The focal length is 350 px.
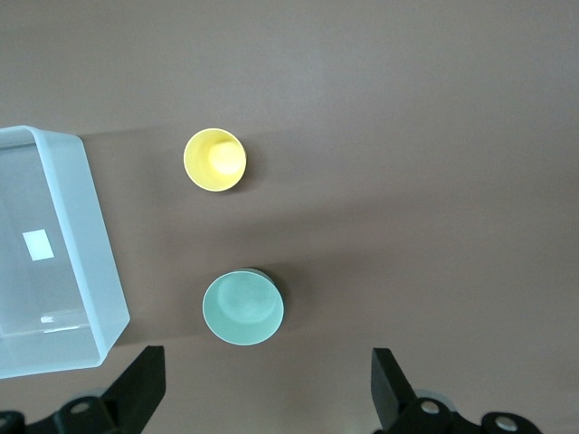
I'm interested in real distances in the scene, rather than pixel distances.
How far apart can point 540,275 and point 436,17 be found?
42.0cm

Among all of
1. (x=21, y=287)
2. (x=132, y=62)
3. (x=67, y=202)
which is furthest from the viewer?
(x=21, y=287)

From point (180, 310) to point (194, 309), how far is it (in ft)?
0.079

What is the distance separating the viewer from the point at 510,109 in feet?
1.595

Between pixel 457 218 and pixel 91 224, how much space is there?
53.6 centimetres

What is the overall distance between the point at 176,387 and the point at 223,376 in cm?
8.6

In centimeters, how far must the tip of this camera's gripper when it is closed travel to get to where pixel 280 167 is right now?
37.4

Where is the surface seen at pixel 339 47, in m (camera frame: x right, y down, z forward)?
(0.063, -0.232, 0.467)

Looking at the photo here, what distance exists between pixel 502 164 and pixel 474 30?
0.615ft

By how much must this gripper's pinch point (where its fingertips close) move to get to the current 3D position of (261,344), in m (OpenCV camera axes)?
(-0.041, 0.147, 0.427)

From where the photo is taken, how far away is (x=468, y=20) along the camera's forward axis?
45.7cm

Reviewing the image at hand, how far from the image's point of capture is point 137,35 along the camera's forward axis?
0.465 m

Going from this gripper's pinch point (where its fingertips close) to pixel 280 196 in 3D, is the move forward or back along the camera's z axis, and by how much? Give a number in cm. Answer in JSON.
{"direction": "forward", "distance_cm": 35.8}

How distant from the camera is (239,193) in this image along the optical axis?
521 mm

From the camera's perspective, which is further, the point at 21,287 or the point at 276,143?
the point at 21,287

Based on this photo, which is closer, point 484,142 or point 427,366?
point 484,142

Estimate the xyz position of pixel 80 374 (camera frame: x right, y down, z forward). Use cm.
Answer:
(-37.1, 27.0, 60.9)

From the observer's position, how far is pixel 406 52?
0.467 m

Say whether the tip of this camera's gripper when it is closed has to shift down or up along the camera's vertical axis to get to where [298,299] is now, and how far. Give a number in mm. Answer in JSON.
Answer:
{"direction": "down", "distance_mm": 65}

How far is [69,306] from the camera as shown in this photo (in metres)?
0.569

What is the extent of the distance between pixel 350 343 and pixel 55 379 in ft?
1.708

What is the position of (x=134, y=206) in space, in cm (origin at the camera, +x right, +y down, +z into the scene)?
(-23.9, -2.2, 52.8)

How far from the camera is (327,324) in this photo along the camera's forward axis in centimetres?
57.9

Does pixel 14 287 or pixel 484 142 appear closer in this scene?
pixel 484 142

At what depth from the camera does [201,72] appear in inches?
18.77

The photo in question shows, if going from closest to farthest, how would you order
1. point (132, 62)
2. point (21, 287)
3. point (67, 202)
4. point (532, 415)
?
point (67, 202)
point (132, 62)
point (21, 287)
point (532, 415)

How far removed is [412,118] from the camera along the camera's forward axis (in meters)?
0.490
